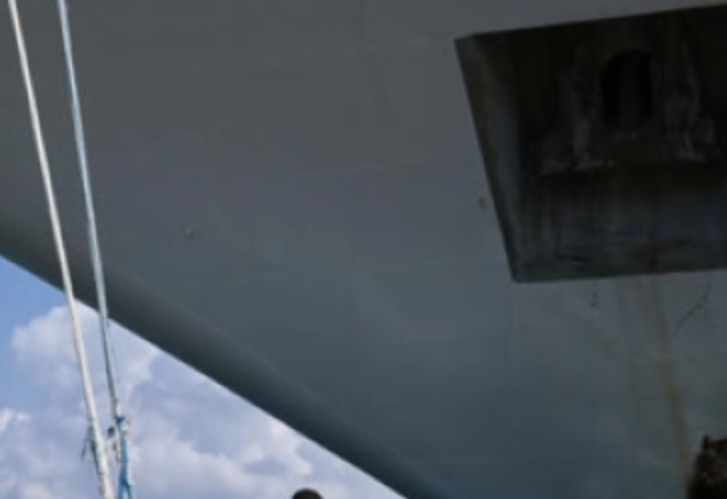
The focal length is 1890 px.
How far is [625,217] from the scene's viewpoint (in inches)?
410

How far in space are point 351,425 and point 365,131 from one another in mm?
1952

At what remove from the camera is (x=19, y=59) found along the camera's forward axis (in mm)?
10357

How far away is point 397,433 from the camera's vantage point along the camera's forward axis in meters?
11.0

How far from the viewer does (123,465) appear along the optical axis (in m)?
10.2

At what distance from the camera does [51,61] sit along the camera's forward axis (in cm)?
1031

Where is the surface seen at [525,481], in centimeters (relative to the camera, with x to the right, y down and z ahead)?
(93, 134, 1098)

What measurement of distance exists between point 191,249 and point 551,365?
2.11m

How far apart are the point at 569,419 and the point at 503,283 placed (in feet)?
3.02

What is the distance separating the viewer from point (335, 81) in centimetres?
992

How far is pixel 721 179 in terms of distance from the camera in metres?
10.2

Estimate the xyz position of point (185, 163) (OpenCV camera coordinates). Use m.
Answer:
(-0.98, -0.47, 10.38)

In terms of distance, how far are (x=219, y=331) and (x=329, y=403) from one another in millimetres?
771

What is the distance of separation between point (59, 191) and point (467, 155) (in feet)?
7.88

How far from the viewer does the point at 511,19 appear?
31.6ft

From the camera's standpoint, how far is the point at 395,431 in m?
11.0

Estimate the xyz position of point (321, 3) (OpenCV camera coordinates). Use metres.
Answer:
(-0.22, -1.26, 9.75)

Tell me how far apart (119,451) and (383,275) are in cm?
174
